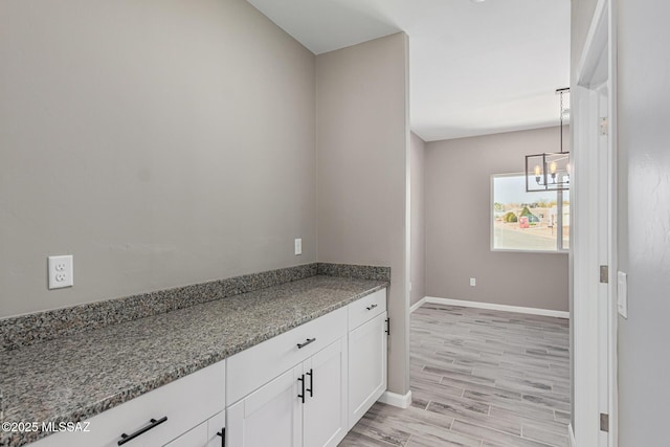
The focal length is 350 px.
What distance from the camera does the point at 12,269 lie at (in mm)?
1180

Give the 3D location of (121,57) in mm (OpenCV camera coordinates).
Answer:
(-918, -717, 1506)

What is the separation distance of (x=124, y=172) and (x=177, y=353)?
0.85m

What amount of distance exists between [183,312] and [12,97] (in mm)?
1040

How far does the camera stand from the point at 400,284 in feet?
8.18

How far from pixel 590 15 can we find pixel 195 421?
218cm

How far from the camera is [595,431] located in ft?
5.81

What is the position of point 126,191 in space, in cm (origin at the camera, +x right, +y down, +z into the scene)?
(-91, -14, 152)

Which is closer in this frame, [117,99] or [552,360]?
[117,99]

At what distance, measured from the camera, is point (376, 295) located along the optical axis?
236 centimetres

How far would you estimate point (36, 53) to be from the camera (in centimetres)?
124

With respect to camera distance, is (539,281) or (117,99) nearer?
(117,99)

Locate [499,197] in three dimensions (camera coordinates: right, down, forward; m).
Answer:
(2.49, -0.40, 5.28)

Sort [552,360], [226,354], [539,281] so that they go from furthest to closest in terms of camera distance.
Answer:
[539,281] > [552,360] > [226,354]

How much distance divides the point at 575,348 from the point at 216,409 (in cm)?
183

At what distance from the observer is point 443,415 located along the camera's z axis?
7.87 feet

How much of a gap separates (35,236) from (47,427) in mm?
773

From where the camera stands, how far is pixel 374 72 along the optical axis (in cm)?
260

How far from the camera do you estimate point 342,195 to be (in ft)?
8.96

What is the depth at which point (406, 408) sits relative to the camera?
8.14 feet

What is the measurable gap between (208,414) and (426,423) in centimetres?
170

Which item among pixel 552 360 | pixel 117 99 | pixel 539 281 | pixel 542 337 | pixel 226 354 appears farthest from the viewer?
pixel 539 281

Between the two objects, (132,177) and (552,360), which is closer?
(132,177)
